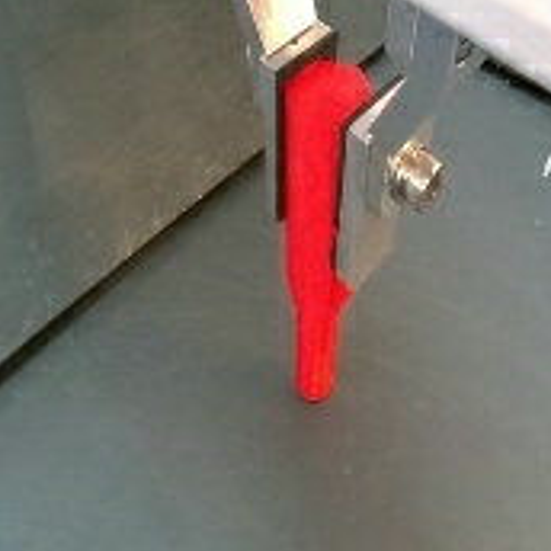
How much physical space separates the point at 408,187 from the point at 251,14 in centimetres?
5.1

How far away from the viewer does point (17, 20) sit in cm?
21.4

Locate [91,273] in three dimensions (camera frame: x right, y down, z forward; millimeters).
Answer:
(-80, 0, 222)

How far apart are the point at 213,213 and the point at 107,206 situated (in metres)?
0.05

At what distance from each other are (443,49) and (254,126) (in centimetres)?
18.0

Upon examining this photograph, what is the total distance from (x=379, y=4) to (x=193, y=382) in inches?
8.79

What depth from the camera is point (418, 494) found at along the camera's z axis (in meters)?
0.17

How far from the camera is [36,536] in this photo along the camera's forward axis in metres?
0.17

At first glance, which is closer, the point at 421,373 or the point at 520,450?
the point at 520,450

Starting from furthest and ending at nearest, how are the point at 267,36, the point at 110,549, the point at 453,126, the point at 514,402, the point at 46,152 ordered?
the point at 453,126
the point at 46,152
the point at 514,402
the point at 110,549
the point at 267,36

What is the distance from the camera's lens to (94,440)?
0.19 m

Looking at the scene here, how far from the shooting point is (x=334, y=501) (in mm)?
174

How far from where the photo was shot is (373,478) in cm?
17.8

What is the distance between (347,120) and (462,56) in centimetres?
3.3

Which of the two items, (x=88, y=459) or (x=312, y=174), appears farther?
(x=88, y=459)

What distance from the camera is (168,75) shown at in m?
0.25

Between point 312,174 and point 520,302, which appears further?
point 520,302

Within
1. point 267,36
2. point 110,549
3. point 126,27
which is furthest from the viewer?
point 126,27

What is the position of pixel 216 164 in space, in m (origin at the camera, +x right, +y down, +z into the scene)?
(-0.030, -0.041, 0.257)

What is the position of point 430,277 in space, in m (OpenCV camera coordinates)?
(0.071, 0.001, 0.229)

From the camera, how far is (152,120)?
241 mm

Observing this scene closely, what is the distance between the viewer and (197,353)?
0.694 ft

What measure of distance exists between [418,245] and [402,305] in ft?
0.10
